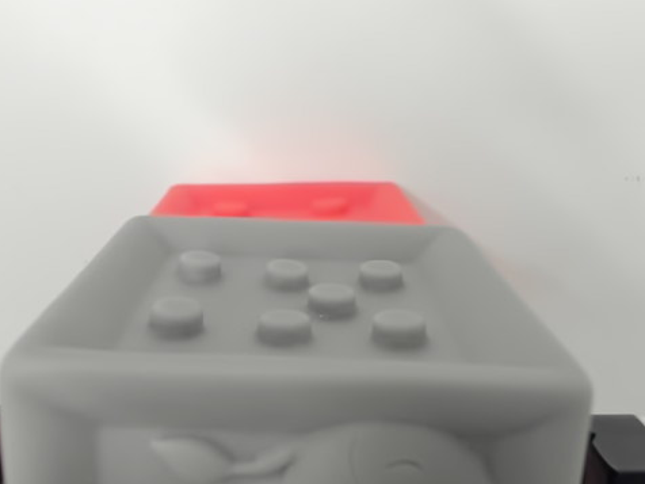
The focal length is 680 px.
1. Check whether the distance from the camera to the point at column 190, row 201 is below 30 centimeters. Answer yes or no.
yes
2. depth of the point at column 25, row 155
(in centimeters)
16.2 centimeters
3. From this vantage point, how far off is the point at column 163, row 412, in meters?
0.065 meters
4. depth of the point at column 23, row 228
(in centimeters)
16.6 centimeters
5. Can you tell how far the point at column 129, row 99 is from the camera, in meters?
0.159 meters
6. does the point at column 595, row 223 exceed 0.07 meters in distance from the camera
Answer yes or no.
yes
